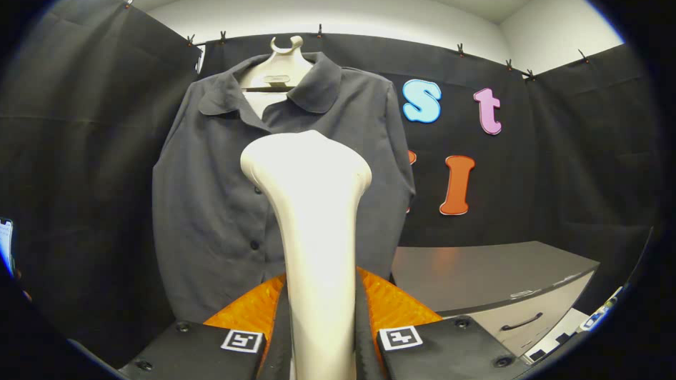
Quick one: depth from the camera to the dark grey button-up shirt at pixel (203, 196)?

336 millimeters

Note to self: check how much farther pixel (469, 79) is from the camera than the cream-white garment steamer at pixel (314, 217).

954 millimeters

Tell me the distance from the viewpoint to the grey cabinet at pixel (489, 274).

402 millimeters

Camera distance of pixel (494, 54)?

1376 millimeters

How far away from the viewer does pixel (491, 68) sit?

1081 millimeters

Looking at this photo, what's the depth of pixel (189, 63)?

1008 millimeters

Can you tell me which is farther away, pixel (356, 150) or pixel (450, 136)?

pixel (450, 136)

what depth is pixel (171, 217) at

322 millimeters

